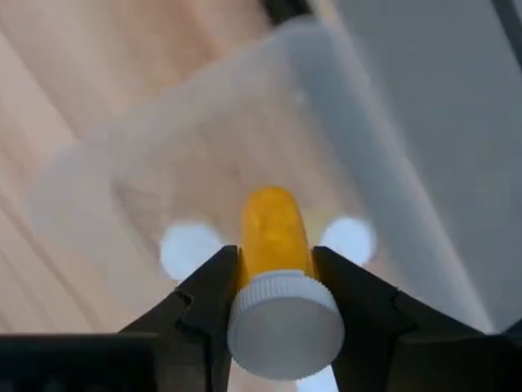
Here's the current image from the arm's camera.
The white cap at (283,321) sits 1.3 inches from the gripper's fingertips.
